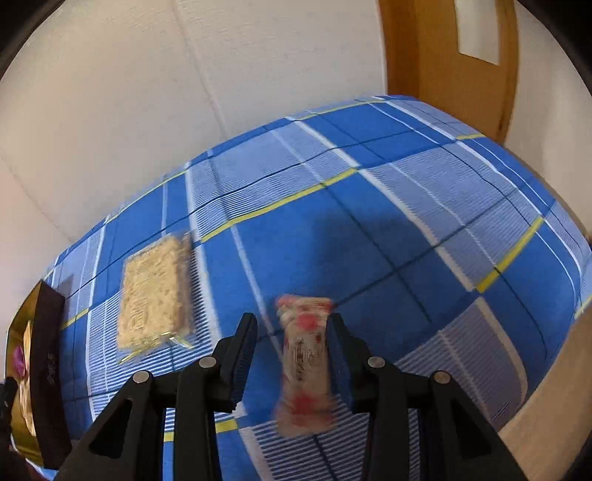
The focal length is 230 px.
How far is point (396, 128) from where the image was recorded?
250mm

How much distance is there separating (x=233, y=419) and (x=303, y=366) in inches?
2.43

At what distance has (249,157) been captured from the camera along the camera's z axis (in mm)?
262

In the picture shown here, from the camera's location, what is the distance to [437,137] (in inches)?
9.01

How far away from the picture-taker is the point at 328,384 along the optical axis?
0.348 feet

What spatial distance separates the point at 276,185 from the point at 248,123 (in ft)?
0.69

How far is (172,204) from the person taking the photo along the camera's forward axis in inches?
9.77

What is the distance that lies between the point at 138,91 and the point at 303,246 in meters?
0.34

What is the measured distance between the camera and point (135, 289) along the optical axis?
16.2 cm

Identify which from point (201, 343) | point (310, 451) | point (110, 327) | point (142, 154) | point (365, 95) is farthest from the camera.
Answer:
point (365, 95)

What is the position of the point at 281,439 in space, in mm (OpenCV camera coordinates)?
(-6, 104, 101)

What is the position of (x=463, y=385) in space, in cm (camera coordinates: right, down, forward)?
(10.5, 7.7, 9.2)

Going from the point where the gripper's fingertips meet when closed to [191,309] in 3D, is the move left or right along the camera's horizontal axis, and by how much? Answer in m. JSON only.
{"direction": "left", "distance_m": 0.077}

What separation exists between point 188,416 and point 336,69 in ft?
1.60

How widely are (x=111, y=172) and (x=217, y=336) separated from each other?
353 mm

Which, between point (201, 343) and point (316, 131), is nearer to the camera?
point (201, 343)

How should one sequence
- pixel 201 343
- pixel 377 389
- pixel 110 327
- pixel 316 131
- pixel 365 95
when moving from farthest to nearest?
pixel 365 95, pixel 316 131, pixel 110 327, pixel 201 343, pixel 377 389

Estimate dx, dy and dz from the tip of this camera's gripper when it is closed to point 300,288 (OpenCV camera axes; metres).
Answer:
(0.005, -0.016, 0.024)

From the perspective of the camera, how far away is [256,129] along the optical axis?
309 mm

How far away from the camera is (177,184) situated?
0.27m

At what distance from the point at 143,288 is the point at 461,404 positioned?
214mm

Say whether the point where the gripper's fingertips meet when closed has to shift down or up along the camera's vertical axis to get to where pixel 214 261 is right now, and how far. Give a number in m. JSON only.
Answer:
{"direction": "up", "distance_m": 0.034}

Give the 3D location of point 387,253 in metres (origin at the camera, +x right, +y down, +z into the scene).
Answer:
(0.069, -0.004, 0.152)

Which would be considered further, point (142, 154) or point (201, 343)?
point (142, 154)

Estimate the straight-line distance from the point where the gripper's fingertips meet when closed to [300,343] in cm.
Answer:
1.8

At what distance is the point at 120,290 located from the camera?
0.631 feet
